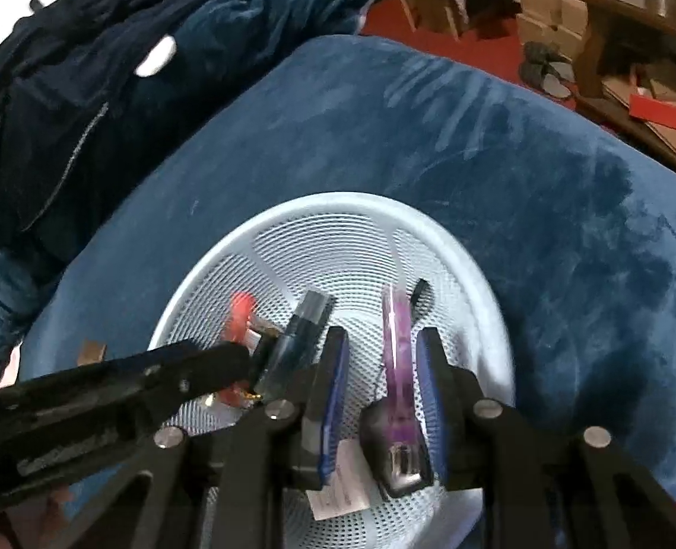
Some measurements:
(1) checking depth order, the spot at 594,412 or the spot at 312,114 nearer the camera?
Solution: spot at 594,412
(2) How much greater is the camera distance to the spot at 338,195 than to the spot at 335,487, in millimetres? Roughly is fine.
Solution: 46
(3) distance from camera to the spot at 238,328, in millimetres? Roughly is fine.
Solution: 267
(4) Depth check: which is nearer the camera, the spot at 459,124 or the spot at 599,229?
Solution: spot at 599,229
